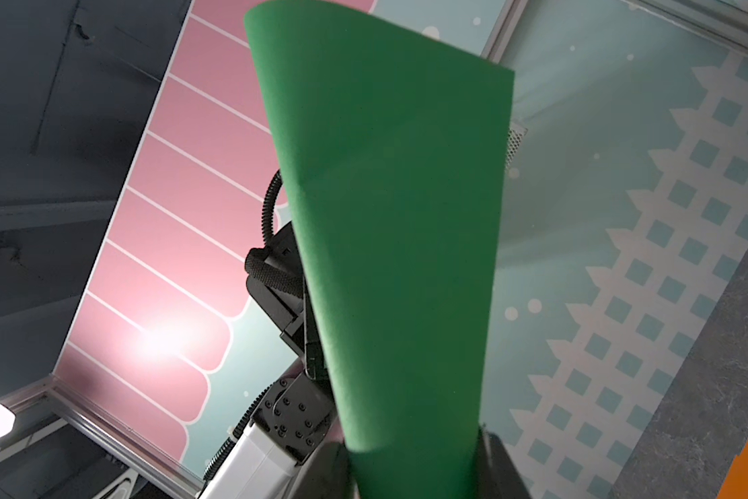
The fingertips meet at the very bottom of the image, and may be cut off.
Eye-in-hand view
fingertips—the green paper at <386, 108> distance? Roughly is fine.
Approx. 0.07 m.
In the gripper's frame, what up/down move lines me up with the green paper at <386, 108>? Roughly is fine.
Up: 0.07 m.
